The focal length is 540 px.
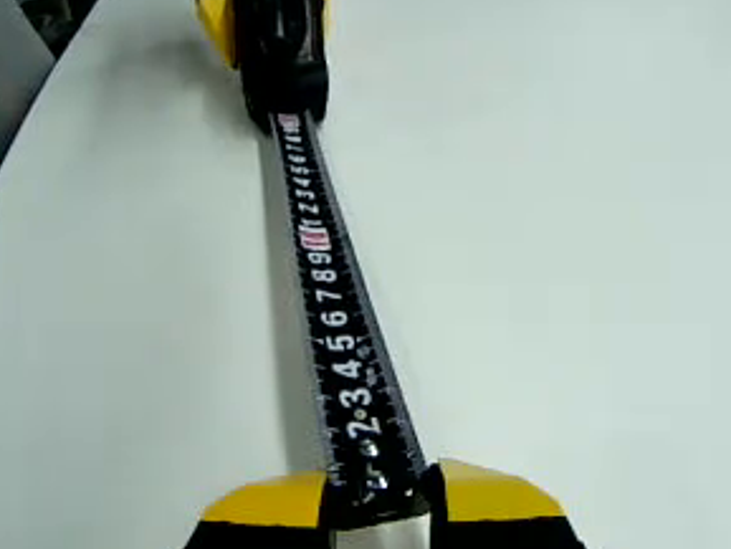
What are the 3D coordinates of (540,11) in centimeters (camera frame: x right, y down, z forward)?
(16.1, -23.8, 43.2)

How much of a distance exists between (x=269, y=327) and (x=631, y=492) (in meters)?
0.14

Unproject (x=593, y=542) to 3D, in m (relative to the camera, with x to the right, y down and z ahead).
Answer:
(0.067, 0.081, 0.136)

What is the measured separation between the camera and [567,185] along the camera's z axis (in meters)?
0.25

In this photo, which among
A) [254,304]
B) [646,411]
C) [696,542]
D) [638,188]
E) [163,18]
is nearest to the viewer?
[696,542]

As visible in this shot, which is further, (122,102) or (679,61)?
(679,61)

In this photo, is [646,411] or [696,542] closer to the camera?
[696,542]

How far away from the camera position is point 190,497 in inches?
5.80

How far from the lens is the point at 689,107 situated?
317 millimetres

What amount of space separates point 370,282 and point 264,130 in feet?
0.40

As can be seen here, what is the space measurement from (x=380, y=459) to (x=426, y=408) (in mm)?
48

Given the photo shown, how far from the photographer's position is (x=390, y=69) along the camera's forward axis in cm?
33.5

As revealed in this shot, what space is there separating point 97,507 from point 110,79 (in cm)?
30.2

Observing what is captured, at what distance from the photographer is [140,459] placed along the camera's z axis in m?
0.15

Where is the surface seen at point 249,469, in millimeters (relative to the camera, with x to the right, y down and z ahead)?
(-35, 60, 154)

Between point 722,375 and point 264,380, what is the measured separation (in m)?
0.17

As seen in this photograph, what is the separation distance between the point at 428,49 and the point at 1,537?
0.38 m

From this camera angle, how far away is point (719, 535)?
5.16 inches

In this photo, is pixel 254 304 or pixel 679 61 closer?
pixel 254 304

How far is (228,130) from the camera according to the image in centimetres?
28.3

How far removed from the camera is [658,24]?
439 millimetres

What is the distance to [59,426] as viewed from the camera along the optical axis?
0.16 meters

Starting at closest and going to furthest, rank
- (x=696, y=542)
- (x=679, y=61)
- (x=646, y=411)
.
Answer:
(x=696, y=542) → (x=646, y=411) → (x=679, y=61)
